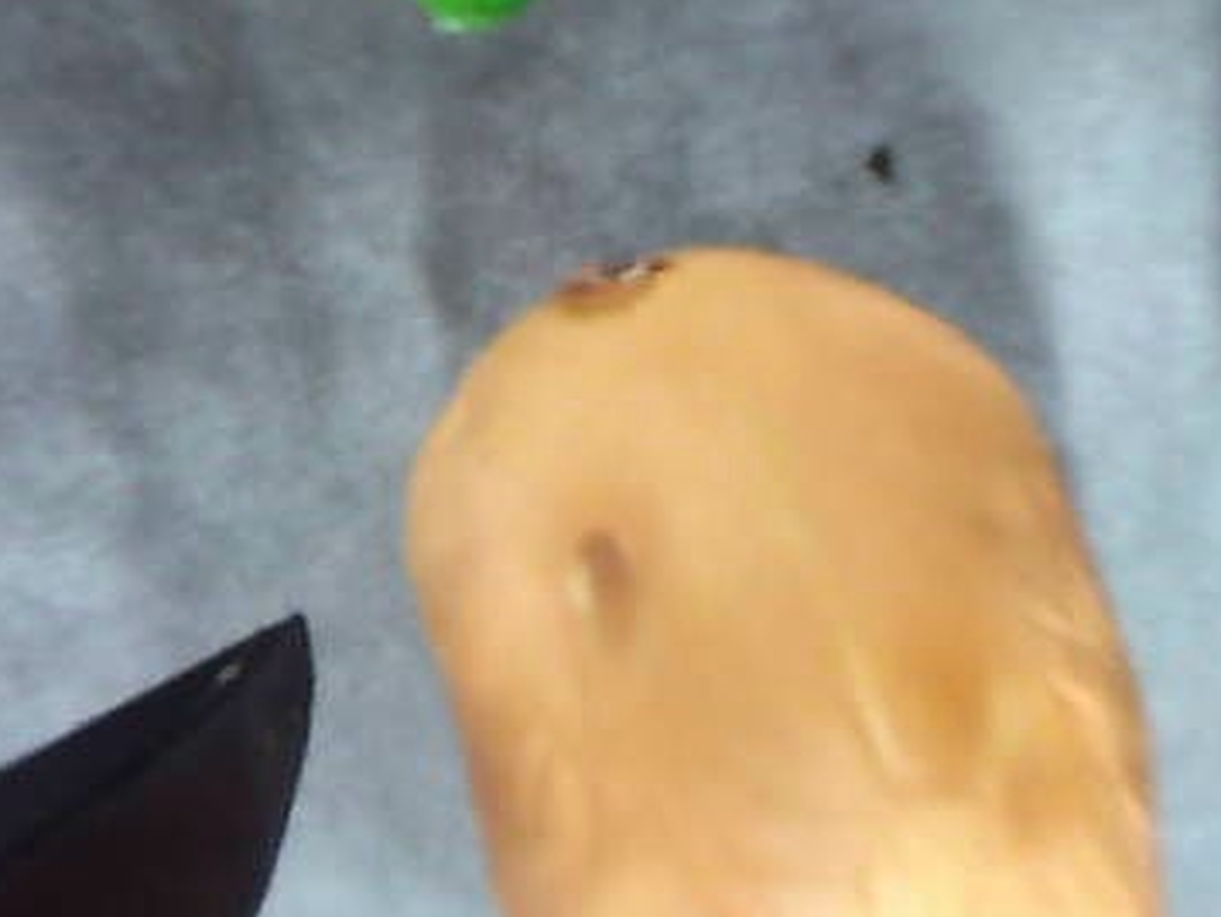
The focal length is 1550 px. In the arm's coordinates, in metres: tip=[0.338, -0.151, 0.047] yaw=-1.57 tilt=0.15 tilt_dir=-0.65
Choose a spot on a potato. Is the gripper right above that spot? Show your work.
Potato: pixel (774, 634)
Going straight down, the gripper lands at: (825, 662)
Error right in the picture ~ -0.005 m
Error up in the picture ~ 0.010 m
Picture right, in the arm's axes = (cos(yaw), sin(yaw)) = (cos(-1.57), sin(-1.57)) = (0.001, -1.000)
Picture up, in the arm's axes = (-sin(yaw), cos(yaw)) = (1.000, 0.001)
Move = error right * picture right + error up * picture up = -0.005 * (0.001, -1.000) + 0.010 * (1.000, 0.001) = (0.010, 0.005) m
Target = tip + move = (0.338, -0.151) + (0.010, 0.005) = (0.348, -0.146) m
Distance to move = sqrt(0.010**2 + 0.005**2) = 0.011 m
Lined up (within 0.02 m)? 0.011 < 0.02, so yes
